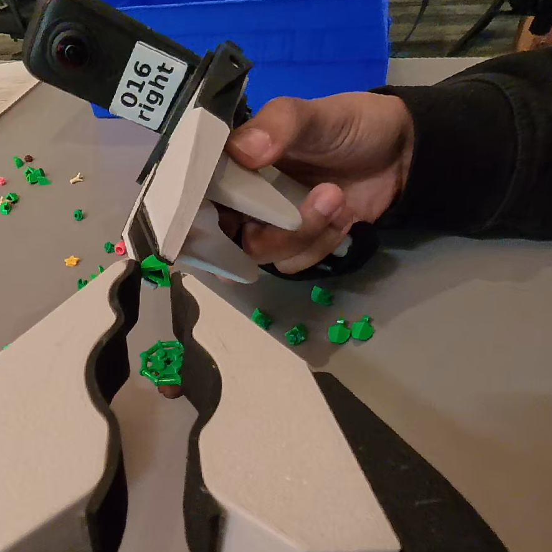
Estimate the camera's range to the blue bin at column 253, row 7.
0.438 metres

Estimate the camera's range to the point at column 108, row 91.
0.261 metres

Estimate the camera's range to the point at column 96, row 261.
0.325 metres

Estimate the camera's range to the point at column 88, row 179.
0.417 metres

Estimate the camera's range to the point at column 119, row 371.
0.092 metres

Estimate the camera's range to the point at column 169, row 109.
0.279 metres

